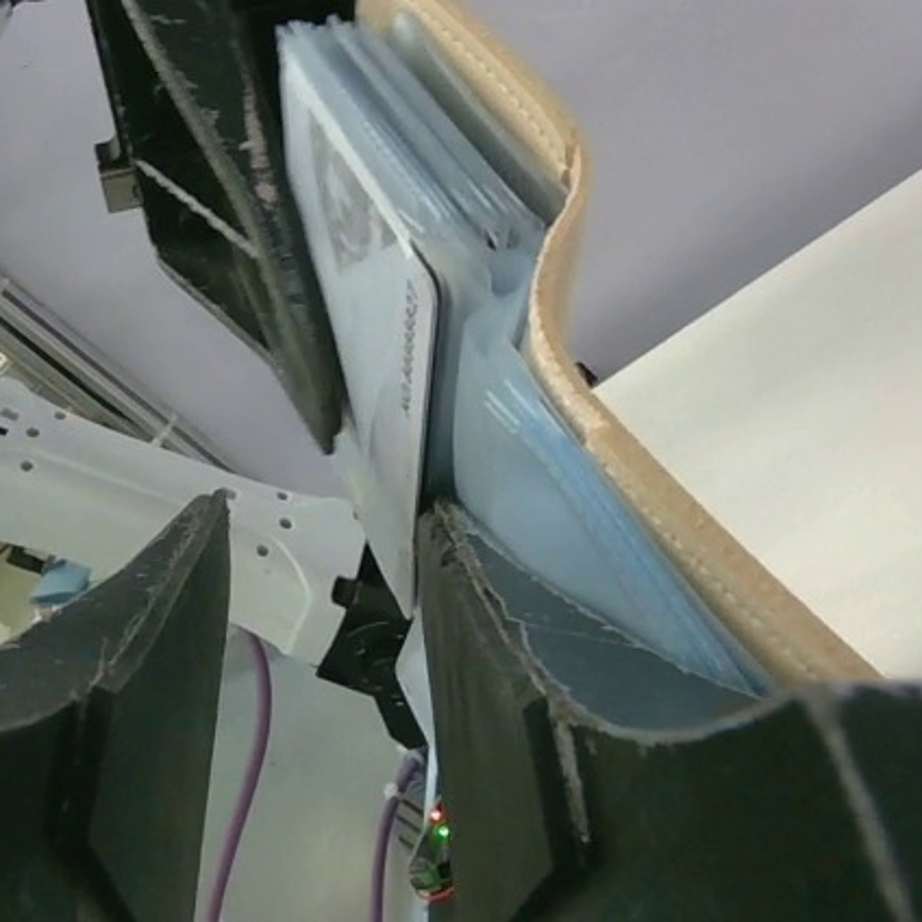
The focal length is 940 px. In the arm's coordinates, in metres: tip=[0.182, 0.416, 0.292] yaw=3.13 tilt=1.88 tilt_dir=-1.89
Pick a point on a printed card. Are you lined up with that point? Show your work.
Printed card: at (372, 314)
Going straight down, the gripper lands: below the image
Offset right in the image: about 0.029 m
Offset up in the image: about -0.002 m
Image right, in the arm's axes = (cos(yaw), sin(yaw)) = (cos(3.13), sin(3.13)) = (-1.000, 0.012)
Image up, in the arm's axes = (-sin(yaw), cos(yaw)) = (-0.012, -1.000)
Move = offset right * image right + offset up * image up = 0.029 * (-1.000, 0.012) + (-0.002) * (-0.012, -1.000) = (-0.029, 0.002) m
Target = tip + move = (0.182, 0.416) + (-0.029, 0.002) = (0.153, 0.418) m
Length of the move = sqrt((-0.029)^2 + 0.002^2) = 0.029 m
Lined up (within 0.02 m)? 0.029 >= 0.02, so no
